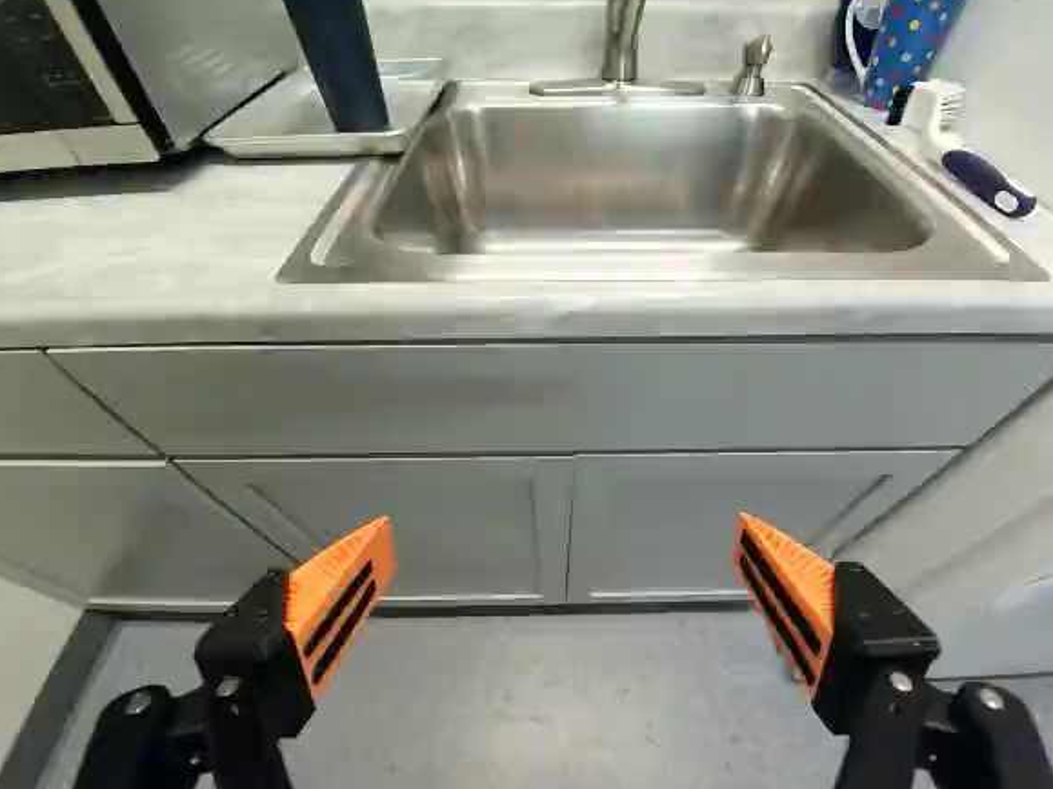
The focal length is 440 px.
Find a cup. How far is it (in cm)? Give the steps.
Pixel: (921, 13)
Edges: (880, 27), (938, 50)
Size in pixels = √((938 - 880)² + (50 - 27)²) = 62 px
Actual size ≈ 7.6 cm
Distance from the camera = focal length × actual size / size in pixels = 440 × 7.6 / 62 = 53.9 cm
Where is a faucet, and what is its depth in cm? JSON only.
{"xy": [622, 48], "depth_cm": 60.4}
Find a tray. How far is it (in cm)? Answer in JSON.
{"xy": [282, 122], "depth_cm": 54.7}
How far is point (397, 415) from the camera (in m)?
0.423
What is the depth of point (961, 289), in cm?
33.6
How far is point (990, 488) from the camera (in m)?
0.485
